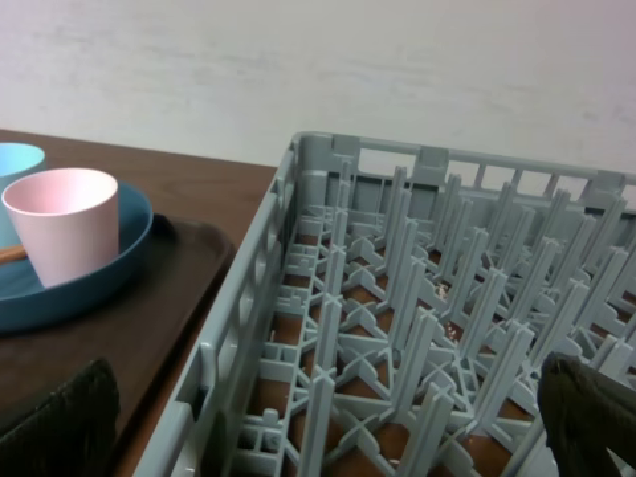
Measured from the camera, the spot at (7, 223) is 13.5 in away.
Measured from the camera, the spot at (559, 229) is 16.2 in away.
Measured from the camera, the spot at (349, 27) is 20.2 in away.
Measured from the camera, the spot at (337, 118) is 22.4 in away.
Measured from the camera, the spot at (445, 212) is 17.5 in away.
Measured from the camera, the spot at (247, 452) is 9.3 in away.
